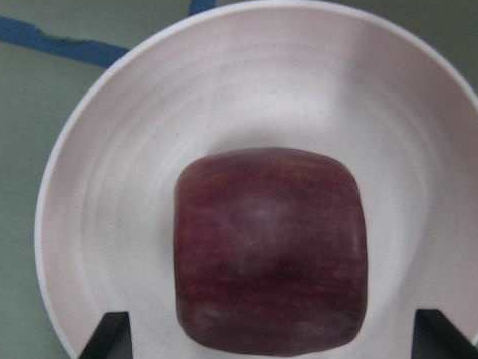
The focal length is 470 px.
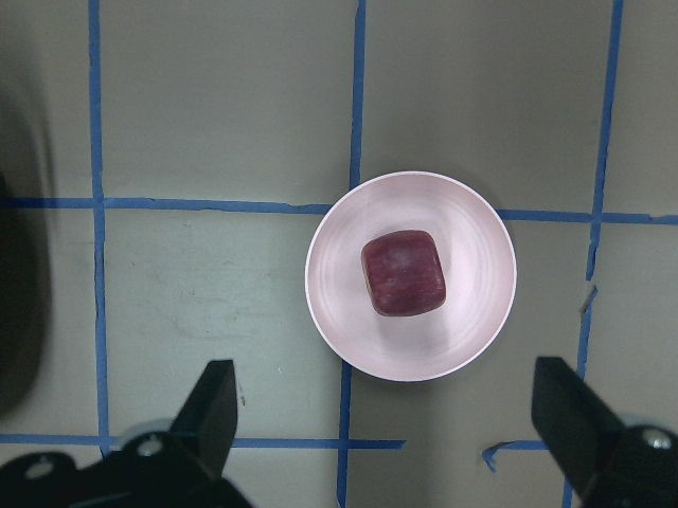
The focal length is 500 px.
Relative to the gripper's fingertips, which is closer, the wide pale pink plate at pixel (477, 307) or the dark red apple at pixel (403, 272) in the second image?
dark red apple

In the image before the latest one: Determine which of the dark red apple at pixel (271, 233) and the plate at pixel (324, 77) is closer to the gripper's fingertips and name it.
dark red apple

